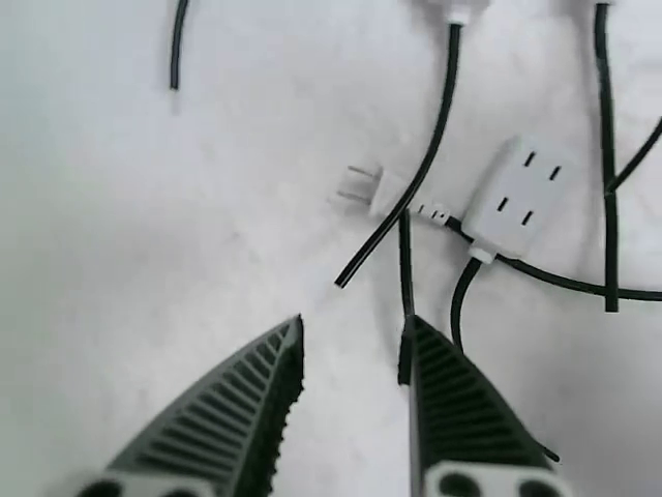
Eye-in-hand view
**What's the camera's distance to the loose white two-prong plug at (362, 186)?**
8.2 in from the camera.

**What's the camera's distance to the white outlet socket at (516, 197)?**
8.1 in from the camera.

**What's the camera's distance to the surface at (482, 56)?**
7.5 in from the camera.

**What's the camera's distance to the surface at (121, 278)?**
9.0 in from the camera.

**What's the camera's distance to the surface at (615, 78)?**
7.5 in from the camera.

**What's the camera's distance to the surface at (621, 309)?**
8.5 in from the camera.

